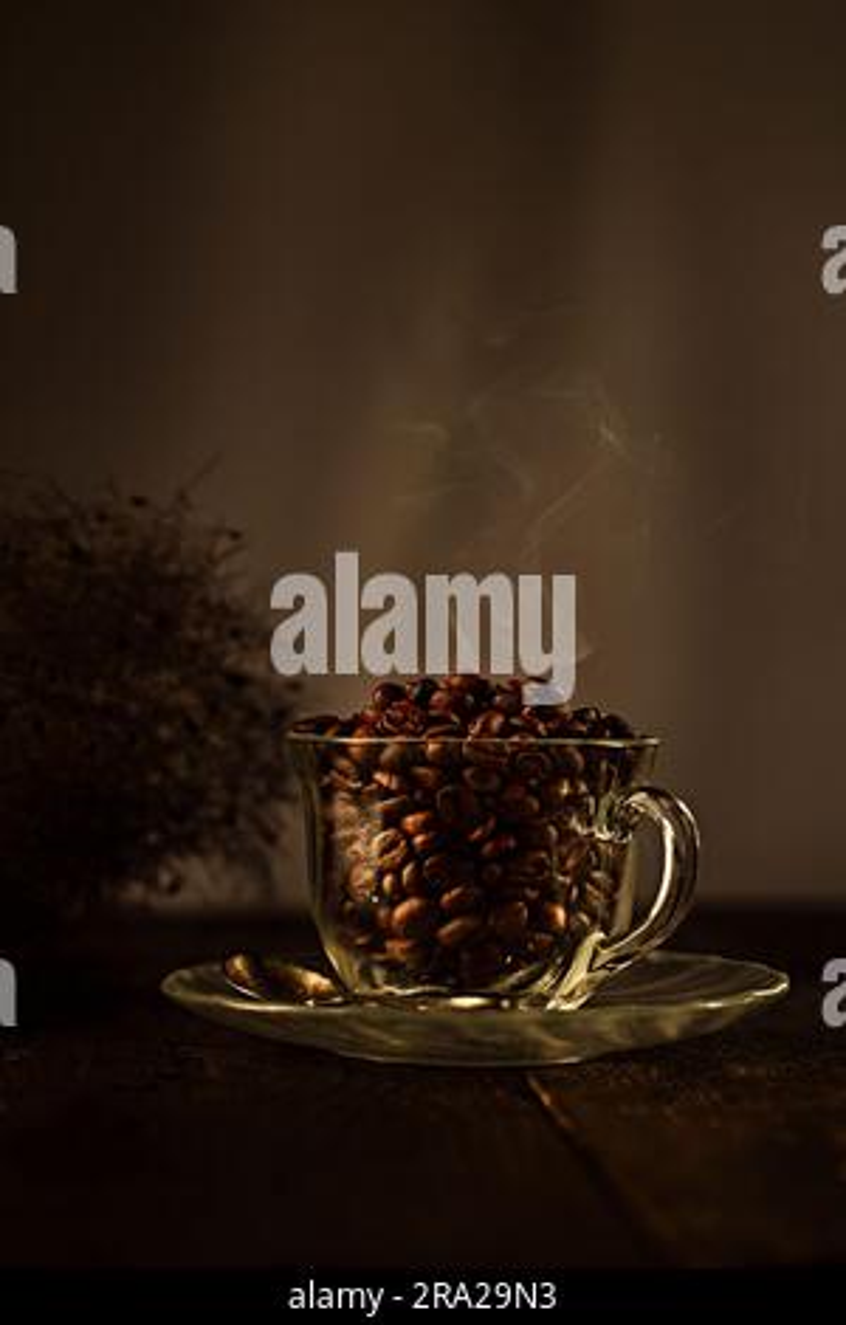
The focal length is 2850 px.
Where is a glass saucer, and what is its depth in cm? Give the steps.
Position in the image: (477, 1021)
Opposite edges: (173, 999), (788, 988)
Apparent size = √((788 − 173)² + (999 − 988)²) = 615 px
Real size ≈ 14.0 cm
Distance = focal length × real size / apparent size = 2850 × 14.0 / 615 = 64.9 cm
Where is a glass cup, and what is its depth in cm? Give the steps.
Position in the image: (486, 861)
Opposite edges: (308, 852), (695, 872)
Apparent size = √((695 − 308)² + (872 − 852)²) = 388 px
Real size ≈ 9.1 cm
Distance = focal length × real size / apparent size = 2850 × 9.1 / 388 = 66.8 cm
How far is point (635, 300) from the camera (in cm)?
96.7
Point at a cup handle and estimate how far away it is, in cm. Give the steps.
Position in the image: (669, 875)
Opposite edges: (624, 965), (675, 796)
Apparent size = √((675 − 624)² + (965 − 796)²) = 177 px
Real size ≈ 4.2 cm
Distance = focal length × real size / apparent size = 2850 × 4.2 / 177 = 67.6 cm
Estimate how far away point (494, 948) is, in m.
0.67
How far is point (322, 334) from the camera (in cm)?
96.2
